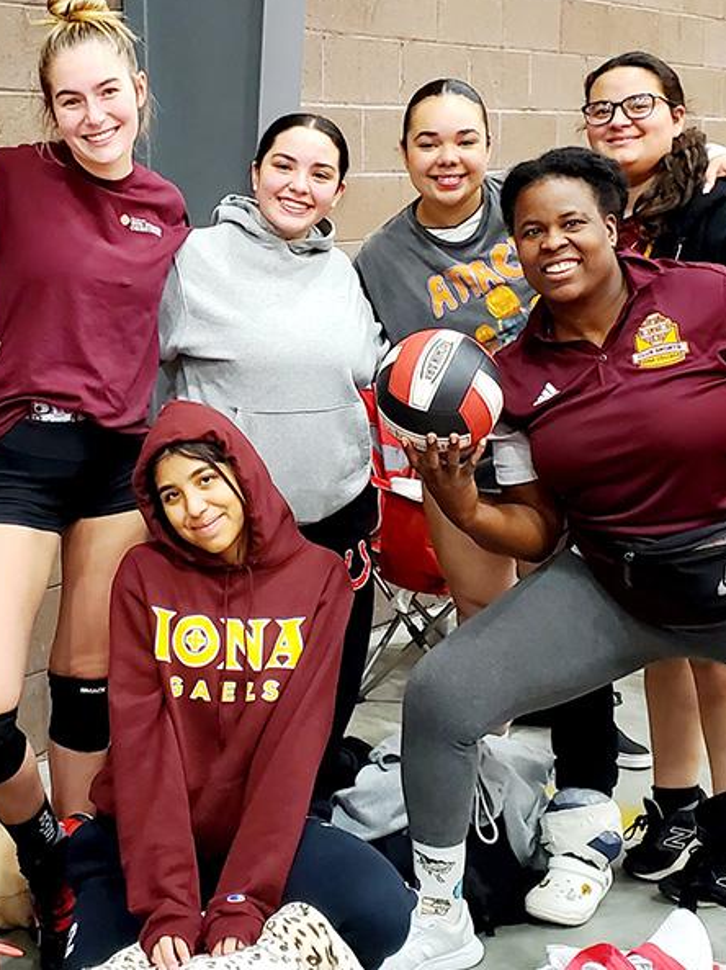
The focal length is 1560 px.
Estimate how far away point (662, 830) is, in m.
3.154
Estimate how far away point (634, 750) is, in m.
3.807
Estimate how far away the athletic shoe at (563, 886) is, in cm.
299.0
